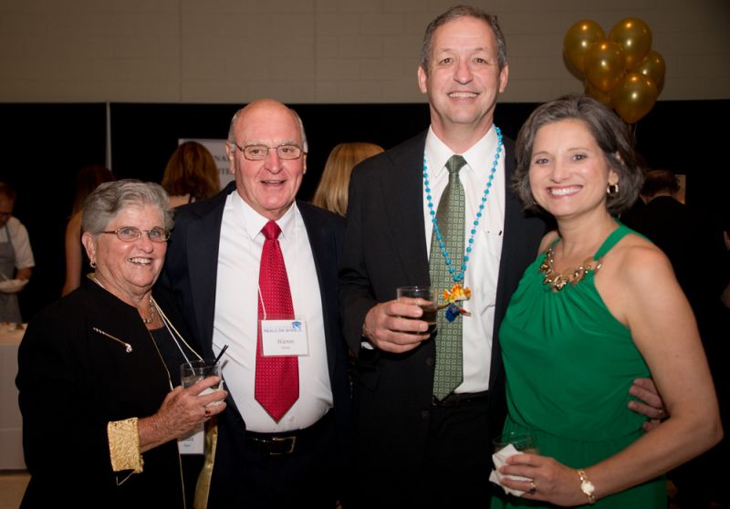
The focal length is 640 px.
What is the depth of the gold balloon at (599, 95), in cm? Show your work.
Edges: (583, 85), (612, 101)
True size ~ 30.8 cm
Size in pixels = sqrt((612 - 583)**2 + (101 - 85)**2) = 33 px
Depth = focal length * true size / size in pixels = 640 * 30.8 / 33 = 597.3 cm
